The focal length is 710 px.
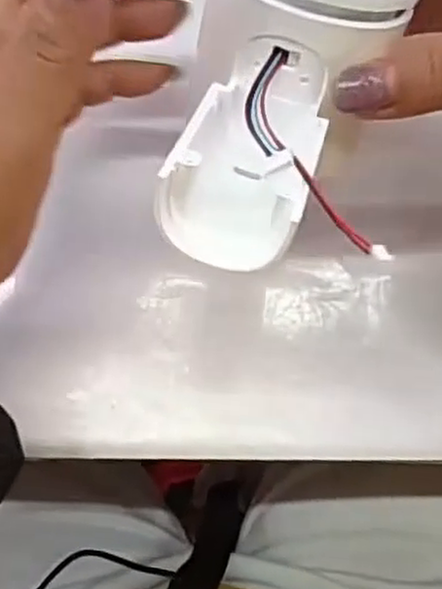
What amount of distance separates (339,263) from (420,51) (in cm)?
13.6

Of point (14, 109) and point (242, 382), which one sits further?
point (242, 382)

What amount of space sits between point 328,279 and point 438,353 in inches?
2.25

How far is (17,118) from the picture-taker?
188mm

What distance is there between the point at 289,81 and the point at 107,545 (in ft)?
1.242

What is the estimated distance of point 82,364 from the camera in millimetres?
325

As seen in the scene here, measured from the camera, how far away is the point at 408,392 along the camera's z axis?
31.0cm

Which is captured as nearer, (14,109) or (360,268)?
(14,109)

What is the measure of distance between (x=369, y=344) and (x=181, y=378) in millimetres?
84

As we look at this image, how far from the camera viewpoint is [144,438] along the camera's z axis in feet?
0.975

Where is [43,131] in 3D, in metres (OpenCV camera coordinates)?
(-0.049, -0.045, 0.195)

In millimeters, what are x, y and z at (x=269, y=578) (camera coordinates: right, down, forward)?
(29, 173, 429)

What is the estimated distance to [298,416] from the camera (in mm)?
307

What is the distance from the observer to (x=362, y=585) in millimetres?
415

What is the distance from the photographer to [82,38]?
18.1cm

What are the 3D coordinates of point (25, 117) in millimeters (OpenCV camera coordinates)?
(-52, -47, 189)

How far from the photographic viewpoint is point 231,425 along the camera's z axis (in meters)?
0.303

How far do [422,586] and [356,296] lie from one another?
19.5cm

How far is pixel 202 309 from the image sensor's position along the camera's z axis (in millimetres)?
313
